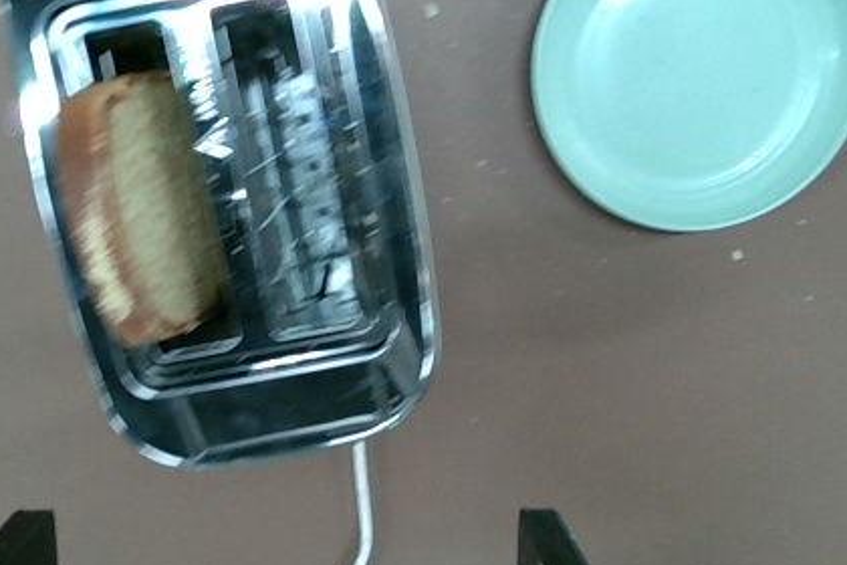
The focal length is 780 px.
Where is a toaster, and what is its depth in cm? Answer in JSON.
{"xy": [222, 162], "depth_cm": 32.0}
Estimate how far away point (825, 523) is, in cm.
53.3
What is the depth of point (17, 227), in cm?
50.9
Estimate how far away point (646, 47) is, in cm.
47.9
